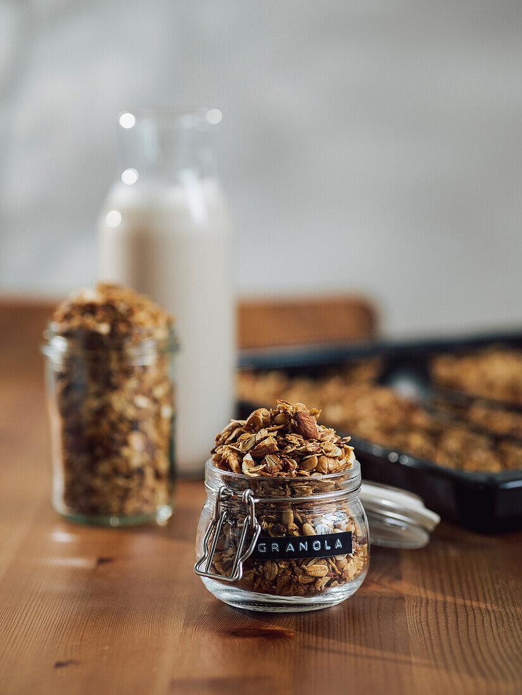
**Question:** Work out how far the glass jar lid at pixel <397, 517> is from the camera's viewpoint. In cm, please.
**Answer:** Approx. 53.7 centimetres

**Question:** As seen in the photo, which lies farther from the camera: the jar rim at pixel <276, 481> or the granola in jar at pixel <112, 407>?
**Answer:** The granola in jar

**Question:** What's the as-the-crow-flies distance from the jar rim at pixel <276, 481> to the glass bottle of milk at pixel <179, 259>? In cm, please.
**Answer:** Approx. 20.8 centimetres

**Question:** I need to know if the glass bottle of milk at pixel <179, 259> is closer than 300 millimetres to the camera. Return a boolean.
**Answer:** False

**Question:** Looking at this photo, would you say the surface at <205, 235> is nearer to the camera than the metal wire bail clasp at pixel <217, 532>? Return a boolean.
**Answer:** False

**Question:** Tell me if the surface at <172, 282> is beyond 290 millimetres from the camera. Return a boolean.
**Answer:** True

